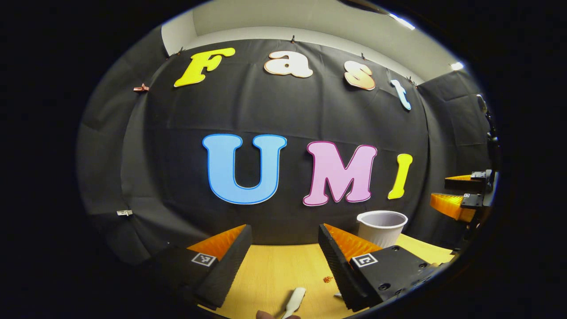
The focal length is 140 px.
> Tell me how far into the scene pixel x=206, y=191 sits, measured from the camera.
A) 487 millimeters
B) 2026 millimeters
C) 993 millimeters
A)
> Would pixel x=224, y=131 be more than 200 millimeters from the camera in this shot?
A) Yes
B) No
A)
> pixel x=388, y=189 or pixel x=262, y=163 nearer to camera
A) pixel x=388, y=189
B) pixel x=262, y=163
B)
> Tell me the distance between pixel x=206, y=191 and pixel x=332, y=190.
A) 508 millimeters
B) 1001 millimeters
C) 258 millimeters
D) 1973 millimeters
A)
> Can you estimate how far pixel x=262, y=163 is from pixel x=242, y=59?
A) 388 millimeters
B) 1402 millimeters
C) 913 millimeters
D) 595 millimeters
D)
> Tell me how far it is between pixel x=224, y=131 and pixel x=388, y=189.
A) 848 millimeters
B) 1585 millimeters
A)
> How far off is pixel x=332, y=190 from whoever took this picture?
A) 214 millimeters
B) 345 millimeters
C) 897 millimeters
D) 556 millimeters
D)
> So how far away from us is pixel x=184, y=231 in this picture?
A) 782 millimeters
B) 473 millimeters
B)
